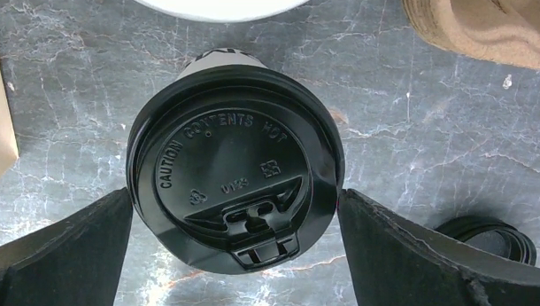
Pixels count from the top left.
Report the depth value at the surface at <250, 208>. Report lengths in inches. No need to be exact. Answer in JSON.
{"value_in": 6}
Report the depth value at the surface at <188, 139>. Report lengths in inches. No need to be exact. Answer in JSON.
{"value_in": 5}
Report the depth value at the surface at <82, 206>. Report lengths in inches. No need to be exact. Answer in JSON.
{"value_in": 11}
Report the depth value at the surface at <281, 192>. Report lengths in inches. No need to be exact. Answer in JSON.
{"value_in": 6}
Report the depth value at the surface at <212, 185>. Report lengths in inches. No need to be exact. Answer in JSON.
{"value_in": 6}
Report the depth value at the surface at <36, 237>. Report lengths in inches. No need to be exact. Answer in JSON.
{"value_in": 4}
